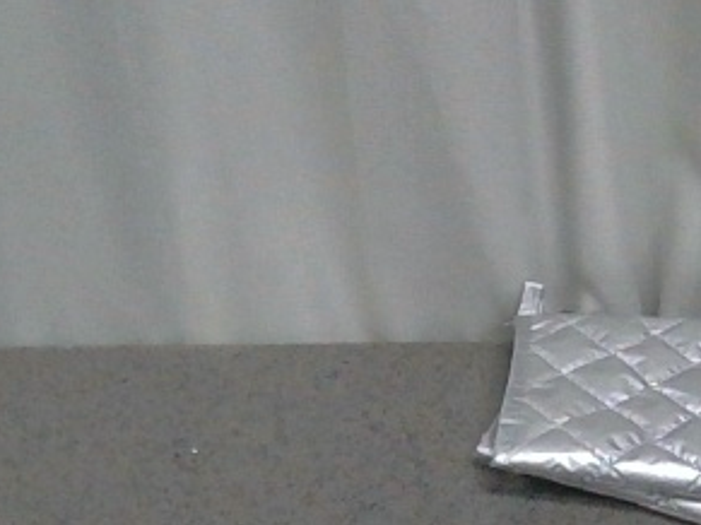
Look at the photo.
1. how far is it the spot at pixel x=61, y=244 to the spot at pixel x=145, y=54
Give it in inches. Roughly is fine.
about 5 in
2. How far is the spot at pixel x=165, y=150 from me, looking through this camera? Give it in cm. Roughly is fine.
about 58 cm
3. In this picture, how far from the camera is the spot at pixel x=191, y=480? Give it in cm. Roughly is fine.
about 52 cm
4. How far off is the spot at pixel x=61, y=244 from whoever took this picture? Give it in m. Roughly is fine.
about 0.61 m
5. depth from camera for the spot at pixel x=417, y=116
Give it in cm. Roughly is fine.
about 56 cm
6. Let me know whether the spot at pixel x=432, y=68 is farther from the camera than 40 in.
no
